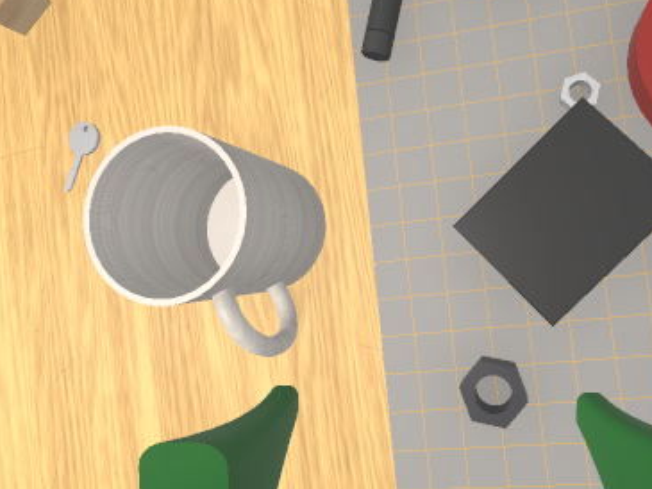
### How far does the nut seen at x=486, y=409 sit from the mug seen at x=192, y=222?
About 203 millimeters.

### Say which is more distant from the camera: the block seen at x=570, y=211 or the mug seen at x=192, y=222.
The mug.

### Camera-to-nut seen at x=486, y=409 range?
About 285 millimeters.

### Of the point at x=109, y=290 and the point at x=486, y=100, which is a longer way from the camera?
The point at x=109, y=290.

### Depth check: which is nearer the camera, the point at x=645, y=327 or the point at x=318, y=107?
The point at x=645, y=327.

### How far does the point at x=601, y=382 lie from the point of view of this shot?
About 275 millimeters.

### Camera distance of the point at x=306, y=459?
About 333 millimeters.

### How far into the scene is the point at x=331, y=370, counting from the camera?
About 329 millimeters.

